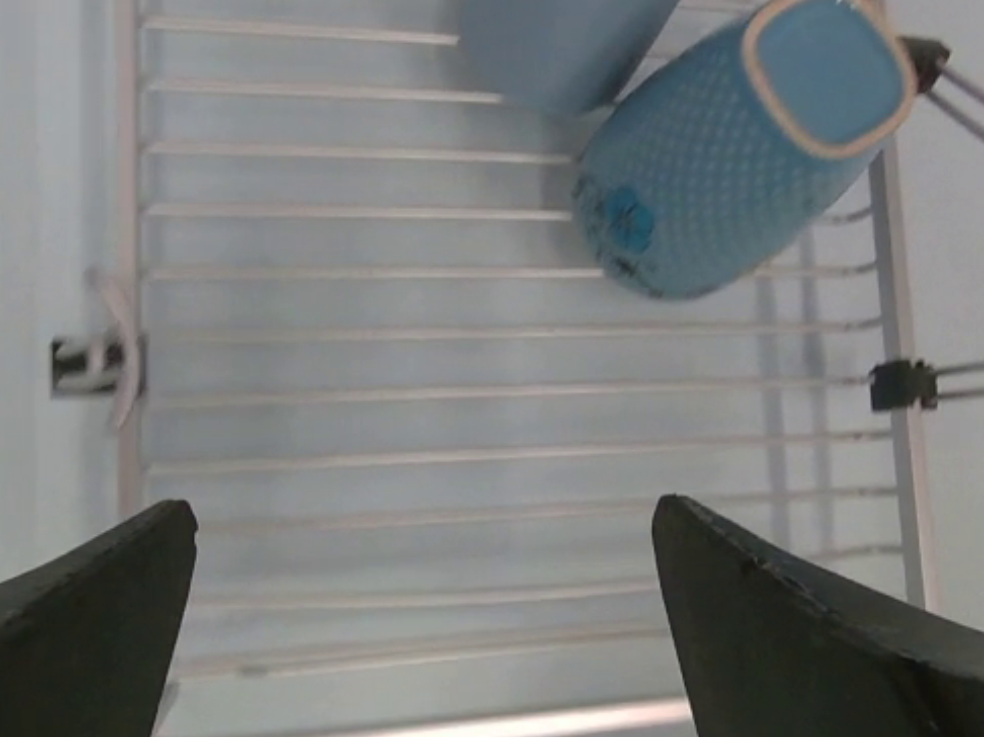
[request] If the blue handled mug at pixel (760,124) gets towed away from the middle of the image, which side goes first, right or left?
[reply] right
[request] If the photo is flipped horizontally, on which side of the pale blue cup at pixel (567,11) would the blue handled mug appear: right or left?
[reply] left
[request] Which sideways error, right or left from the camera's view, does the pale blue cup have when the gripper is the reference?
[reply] right
